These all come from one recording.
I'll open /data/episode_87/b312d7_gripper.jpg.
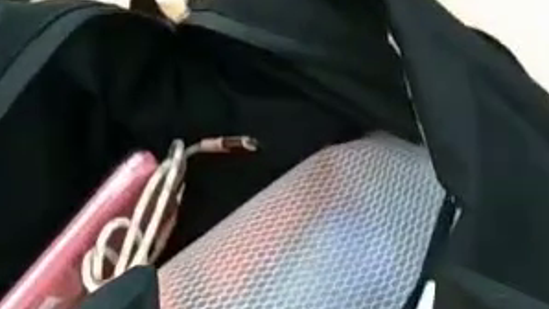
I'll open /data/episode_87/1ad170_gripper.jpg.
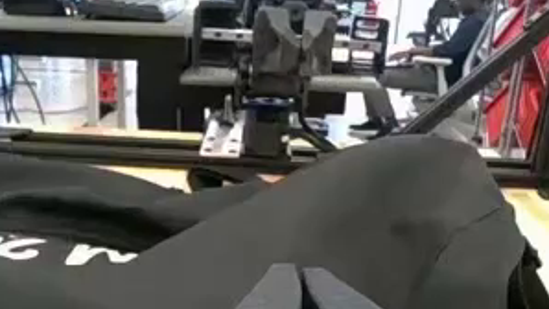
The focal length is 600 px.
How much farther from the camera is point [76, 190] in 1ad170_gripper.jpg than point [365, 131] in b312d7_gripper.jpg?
11.5 cm.
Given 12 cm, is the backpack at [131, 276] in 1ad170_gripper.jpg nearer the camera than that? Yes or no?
No.
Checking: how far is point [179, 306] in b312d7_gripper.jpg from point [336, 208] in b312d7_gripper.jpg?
7.2 cm.
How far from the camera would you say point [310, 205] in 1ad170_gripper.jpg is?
28.9 cm.
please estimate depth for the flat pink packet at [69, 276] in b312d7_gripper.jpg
24.3 cm.
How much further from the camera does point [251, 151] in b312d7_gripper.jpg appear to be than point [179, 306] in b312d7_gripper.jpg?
6.7 cm.
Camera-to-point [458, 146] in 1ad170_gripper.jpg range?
34.7 cm.
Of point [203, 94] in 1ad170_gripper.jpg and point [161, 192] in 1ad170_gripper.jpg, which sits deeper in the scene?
Point [203, 94] in 1ad170_gripper.jpg.
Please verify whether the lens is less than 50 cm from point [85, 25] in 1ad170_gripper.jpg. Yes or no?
No.
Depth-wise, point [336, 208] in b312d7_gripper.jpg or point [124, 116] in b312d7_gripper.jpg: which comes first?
Point [336, 208] in b312d7_gripper.jpg.
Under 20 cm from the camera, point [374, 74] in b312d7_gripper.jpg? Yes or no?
No.
